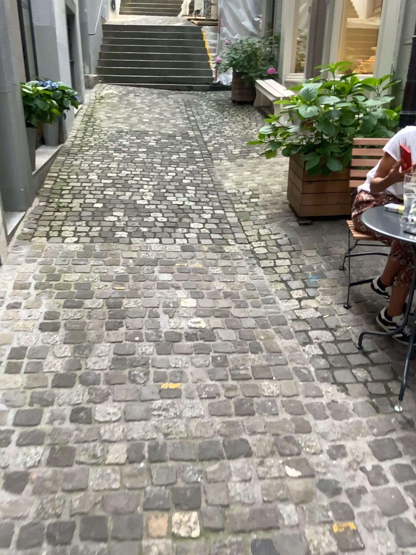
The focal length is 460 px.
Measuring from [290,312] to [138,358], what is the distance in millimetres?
937

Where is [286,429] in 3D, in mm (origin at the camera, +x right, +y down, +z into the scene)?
(323, 646, 1882)

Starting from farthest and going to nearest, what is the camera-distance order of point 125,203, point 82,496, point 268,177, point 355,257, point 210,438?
point 268,177 > point 125,203 > point 355,257 > point 210,438 > point 82,496

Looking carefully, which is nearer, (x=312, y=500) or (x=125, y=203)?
(x=312, y=500)

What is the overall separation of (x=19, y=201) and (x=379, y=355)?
2.90 m

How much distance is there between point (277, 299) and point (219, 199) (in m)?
1.72

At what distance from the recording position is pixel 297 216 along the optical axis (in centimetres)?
373

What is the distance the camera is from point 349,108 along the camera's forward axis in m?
3.33

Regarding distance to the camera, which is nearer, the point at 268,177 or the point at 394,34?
the point at 394,34

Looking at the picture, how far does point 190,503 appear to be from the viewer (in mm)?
1550

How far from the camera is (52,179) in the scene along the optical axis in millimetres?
4547

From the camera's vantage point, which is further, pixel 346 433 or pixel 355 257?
pixel 355 257

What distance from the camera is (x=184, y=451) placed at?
1.74 meters

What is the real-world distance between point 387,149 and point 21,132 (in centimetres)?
272

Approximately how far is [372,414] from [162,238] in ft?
6.62

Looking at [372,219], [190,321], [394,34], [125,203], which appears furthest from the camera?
[125,203]

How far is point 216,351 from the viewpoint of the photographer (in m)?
2.30

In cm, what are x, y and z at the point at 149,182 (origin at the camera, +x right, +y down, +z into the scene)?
(-57, -89, 458)

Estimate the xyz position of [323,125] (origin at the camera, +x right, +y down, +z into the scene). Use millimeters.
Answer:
(821, -1033, 3262)

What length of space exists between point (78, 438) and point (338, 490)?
3.21 ft

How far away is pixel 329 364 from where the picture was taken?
227 centimetres

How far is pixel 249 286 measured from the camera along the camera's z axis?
114 inches

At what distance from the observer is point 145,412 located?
1.90 m
